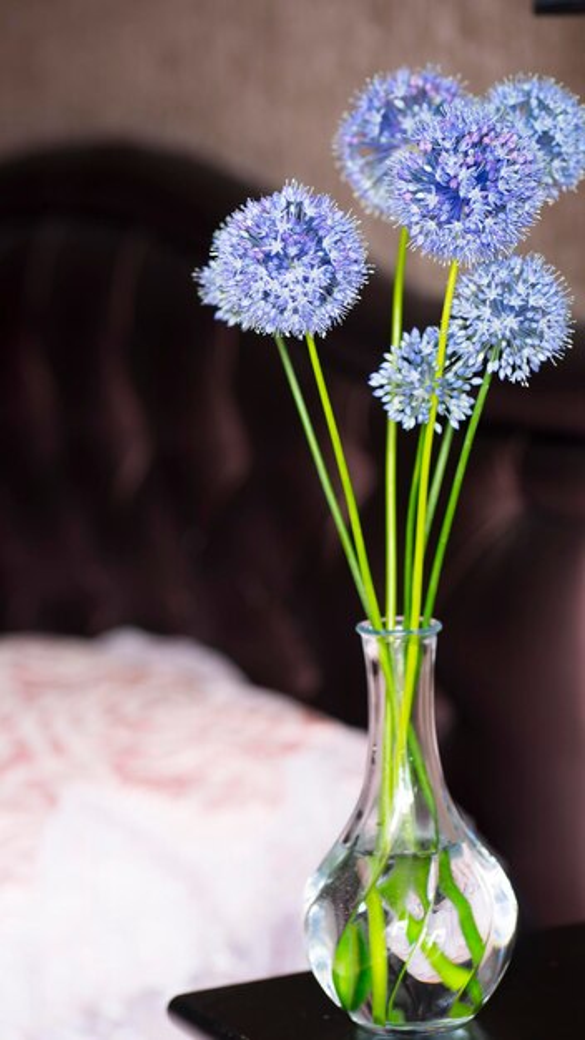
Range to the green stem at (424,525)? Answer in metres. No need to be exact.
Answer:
1.02
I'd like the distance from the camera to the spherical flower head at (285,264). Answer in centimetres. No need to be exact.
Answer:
95
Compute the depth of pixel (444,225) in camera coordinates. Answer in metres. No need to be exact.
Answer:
0.93
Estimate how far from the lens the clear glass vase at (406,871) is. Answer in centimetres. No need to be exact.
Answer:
102
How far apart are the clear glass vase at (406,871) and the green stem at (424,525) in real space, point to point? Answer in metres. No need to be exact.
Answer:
0.14
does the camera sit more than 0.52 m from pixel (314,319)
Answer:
yes
